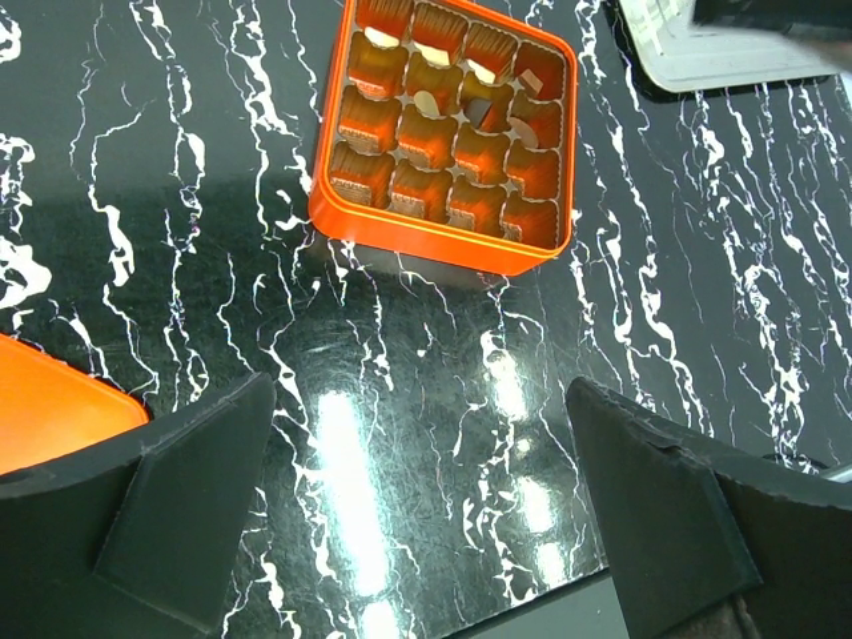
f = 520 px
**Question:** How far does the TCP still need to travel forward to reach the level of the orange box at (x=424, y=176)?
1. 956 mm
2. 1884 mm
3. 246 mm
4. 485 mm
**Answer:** 3. 246 mm

